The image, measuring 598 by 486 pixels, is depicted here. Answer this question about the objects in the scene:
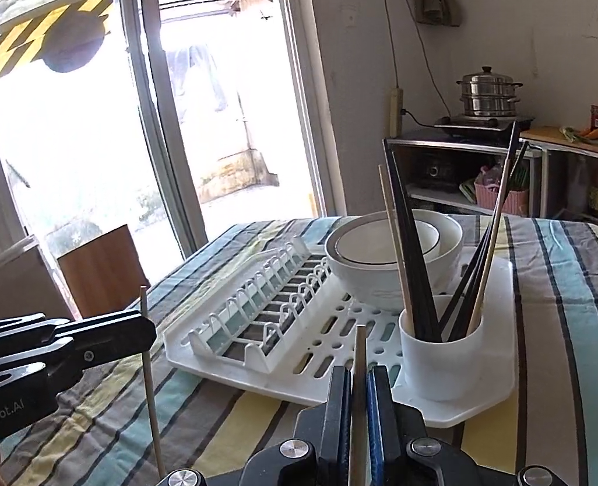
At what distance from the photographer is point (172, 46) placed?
8.554 feet

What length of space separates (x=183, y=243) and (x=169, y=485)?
1.37 metres

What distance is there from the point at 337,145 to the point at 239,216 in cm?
189.7

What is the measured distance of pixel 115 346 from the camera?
0.15m

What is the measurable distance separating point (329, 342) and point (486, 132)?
1.19m

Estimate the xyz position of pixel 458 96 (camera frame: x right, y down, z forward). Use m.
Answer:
(0.800, -0.796, 1.642)

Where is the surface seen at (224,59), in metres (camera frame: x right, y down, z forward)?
(-0.718, -1.662, 2.907)

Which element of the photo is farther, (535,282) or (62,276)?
(62,276)

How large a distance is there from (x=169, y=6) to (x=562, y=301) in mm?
3379

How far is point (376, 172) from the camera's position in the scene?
5.325ft

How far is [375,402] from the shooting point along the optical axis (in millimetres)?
93

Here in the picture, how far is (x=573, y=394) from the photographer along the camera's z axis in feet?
0.72

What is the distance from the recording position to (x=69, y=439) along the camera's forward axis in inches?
11.94

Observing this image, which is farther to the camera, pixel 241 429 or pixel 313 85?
pixel 313 85

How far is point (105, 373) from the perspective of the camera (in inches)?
15.95

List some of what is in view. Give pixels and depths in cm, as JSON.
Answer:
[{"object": "white drying rack", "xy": [253, 357], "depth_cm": 33.6}, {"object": "wooden chair", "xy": [95, 269], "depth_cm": 111.1}, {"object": "white cup", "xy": [442, 363], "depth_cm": 23.6}, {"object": "white bowl", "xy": [387, 275], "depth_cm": 33.1}]

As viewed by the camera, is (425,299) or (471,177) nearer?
(425,299)

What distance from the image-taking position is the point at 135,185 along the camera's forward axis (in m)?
1.25
